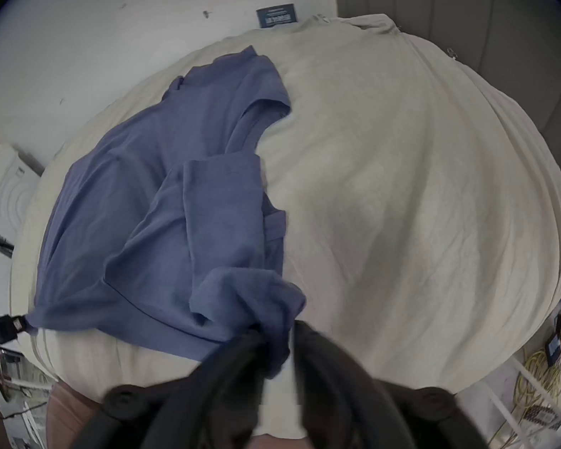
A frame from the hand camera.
- Point (400, 89) and point (198, 355): which one is nearer to the camera?
A: point (400, 89)
B: point (198, 355)
- B
- Point (168, 173) and point (133, 311): which one is nearer to the camera?
A: point (133, 311)
B: point (168, 173)
- A
- At what distance from the camera does point (403, 302) appear?
A: 7.1 inches
B: 4.5 inches
C: 11.4 inches
- B
- Could you tell me how far apart point (403, 302) and point (366, 332) really are?
A: 1.3 inches
B: 2.7 inches
C: 5.8 inches
D: 0.6 inches
- A
